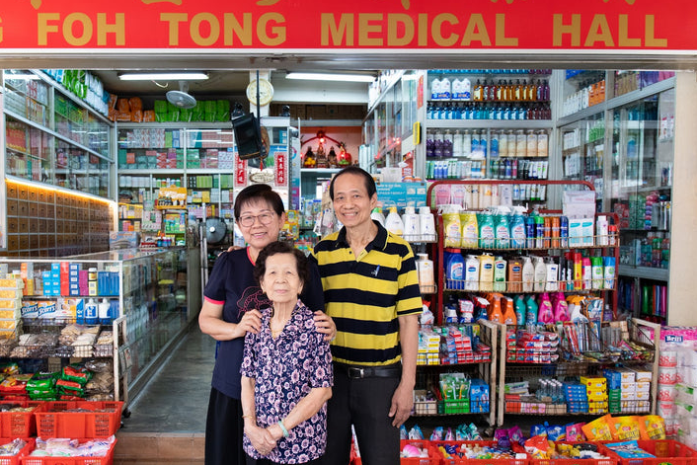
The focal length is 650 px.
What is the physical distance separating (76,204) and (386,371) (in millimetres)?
9141

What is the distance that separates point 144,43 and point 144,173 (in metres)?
9.62

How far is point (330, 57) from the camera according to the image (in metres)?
4.35

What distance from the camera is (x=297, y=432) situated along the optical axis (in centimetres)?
241

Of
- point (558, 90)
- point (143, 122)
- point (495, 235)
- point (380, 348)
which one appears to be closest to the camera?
point (380, 348)

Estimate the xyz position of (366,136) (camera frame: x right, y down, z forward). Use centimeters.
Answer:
(33, -187, 1315)

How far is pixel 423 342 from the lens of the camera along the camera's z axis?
4.55 meters

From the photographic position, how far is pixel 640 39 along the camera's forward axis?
14.7ft

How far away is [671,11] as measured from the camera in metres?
4.53

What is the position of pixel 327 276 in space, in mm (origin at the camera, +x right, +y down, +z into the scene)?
(-101, 206, 2996)

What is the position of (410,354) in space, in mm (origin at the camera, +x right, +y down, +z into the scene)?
(270, 546, 2911)

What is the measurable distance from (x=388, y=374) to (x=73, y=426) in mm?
2450

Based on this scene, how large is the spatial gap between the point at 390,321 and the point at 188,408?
283 centimetres

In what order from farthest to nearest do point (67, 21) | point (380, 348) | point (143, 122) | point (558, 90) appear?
1. point (143, 122)
2. point (558, 90)
3. point (67, 21)
4. point (380, 348)

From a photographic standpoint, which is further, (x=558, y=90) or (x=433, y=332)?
(x=558, y=90)

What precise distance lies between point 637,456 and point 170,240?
7.41 m

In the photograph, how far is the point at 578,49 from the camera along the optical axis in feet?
14.5

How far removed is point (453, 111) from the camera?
26.2 feet

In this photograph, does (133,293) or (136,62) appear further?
(133,293)

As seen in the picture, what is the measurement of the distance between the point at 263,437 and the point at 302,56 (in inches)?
107

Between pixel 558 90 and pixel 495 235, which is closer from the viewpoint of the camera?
pixel 495 235

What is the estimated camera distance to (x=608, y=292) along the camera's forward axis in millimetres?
5395

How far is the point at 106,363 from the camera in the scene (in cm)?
483
